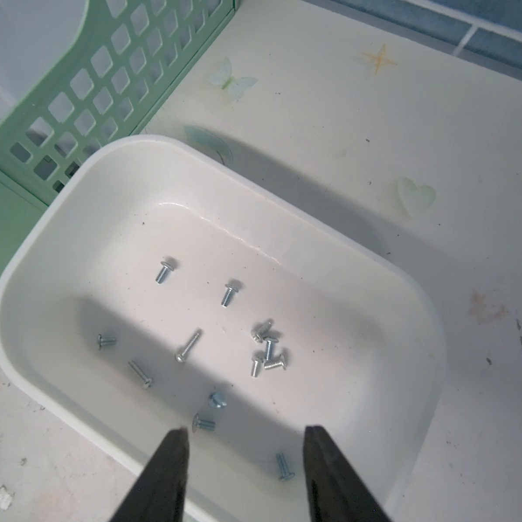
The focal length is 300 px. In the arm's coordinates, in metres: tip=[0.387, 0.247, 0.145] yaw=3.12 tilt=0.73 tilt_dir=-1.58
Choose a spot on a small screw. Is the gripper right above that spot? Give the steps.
Small screw: pixel (288, 474)
Where the gripper would land: (238, 391)
Gap right in the image ≈ 0.036 m
Gap up in the image ≈ -0.051 m
Image right, in the arm's axes = (cos(yaw), sin(yaw)) = (cos(3.12), sin(3.12)) = (-1.000, 0.022)
Image up, in the arm's axes = (-sin(yaw), cos(yaw)) = (-0.022, -1.000)
Move = gap right × image right + gap up × image up = 0.036 × (-1.000, 0.022) + (-0.051) × (-0.022, -1.000) = (-0.035, 0.052) m
Goal = tip + move = (0.387, 0.247) + (-0.035, 0.052) = (0.352, 0.299) m
Length of the move = √((-0.035)² + 0.052²) = 0.063 m
Lined up (within 0.02 m)? 0.063 ≥ 0.02, so no
